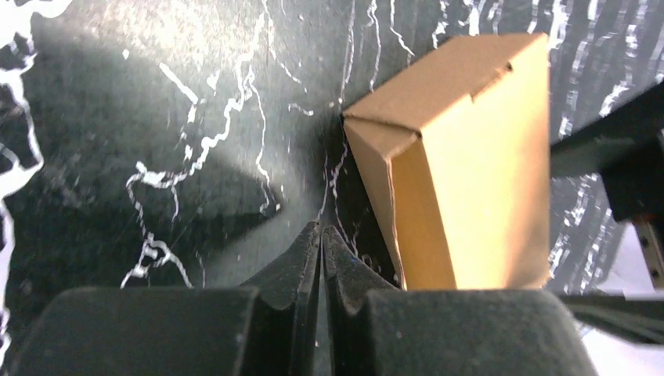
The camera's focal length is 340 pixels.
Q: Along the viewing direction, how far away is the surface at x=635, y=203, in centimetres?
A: About 21.5 centimetres
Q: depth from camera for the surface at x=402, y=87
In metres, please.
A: About 0.165 metres
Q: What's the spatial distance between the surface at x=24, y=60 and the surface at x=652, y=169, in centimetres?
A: About 30.7 centimetres
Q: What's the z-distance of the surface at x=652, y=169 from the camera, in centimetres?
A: About 20.4 centimetres
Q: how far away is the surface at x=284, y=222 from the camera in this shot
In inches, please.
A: About 6.6 inches
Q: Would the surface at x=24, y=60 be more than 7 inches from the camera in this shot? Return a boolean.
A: False
